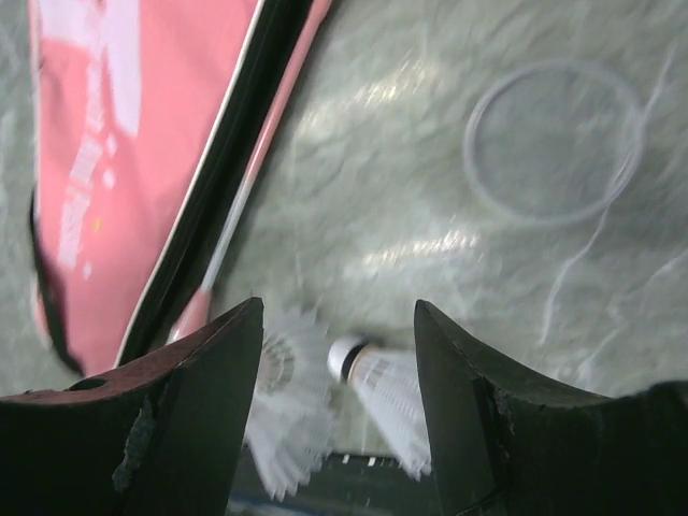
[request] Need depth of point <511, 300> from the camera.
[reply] 20.5 cm
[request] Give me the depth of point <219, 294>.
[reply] 29.9 cm
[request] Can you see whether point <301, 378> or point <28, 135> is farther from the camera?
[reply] point <28, 135>
